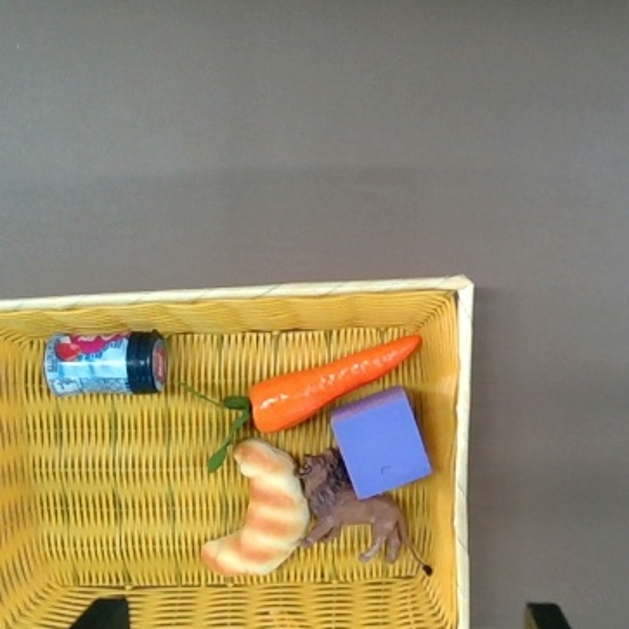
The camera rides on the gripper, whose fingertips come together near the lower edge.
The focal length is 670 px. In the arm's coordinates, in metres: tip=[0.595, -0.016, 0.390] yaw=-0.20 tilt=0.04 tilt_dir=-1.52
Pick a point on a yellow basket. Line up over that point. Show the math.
Yellow basket: pixel (456, 475)
Going straight down, the gripper lands at: (355, 379)
Error right in the picture: about 0.074 m
Error up in the picture: about -0.069 m
Picture right, in the arm's axes = (cos(yaw), sin(yaw)) = (cos(-0.20), sin(-0.20)) = (0.980, -0.199)
Picture up, in the arm's axes = (-sin(yaw), cos(yaw)) = (0.199, 0.980)
Move = error right * picture right + error up * picture up = 0.074 * (0.980, -0.199) + (-0.069) * (0.199, 0.980) = (0.059, -0.082) m
Goal = tip + move = (0.595, -0.016) + (0.059, -0.082) = (0.654, -0.098) m
Distance to move = sqrt(0.059^2 + (-0.082)^2) = 0.101 m
Already lined up (within 0.02 m)? 0.101 >= 0.02, so no
